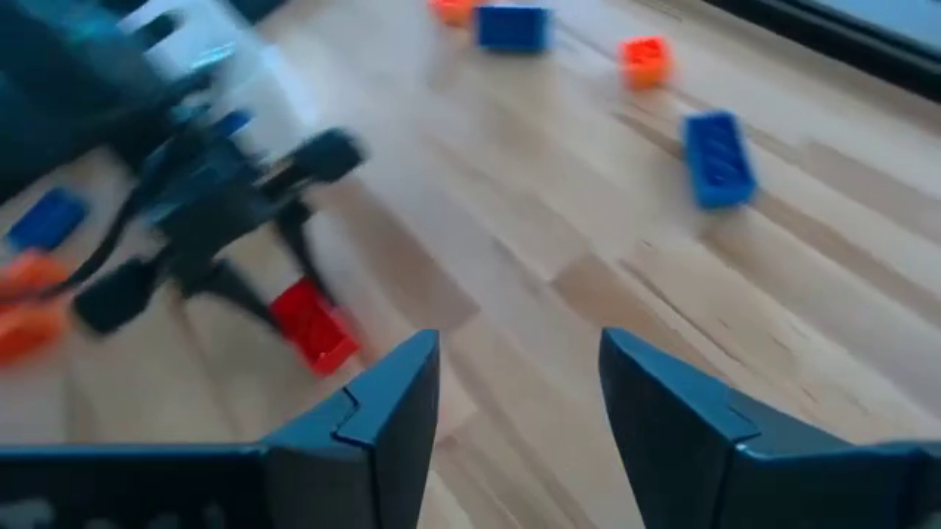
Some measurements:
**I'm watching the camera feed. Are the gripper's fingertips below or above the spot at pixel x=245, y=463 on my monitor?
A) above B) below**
A

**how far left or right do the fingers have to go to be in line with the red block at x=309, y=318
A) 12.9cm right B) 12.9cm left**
B

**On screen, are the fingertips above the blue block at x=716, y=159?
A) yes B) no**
B

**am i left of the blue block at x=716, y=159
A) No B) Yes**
B

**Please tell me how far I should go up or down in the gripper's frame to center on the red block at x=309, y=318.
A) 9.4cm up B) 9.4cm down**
B

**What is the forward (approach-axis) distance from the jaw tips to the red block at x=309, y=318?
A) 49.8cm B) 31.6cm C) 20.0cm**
C

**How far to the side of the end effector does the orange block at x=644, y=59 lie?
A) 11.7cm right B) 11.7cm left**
A

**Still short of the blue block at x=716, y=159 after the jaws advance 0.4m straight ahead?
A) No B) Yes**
A

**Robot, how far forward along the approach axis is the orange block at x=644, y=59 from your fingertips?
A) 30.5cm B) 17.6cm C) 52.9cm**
A

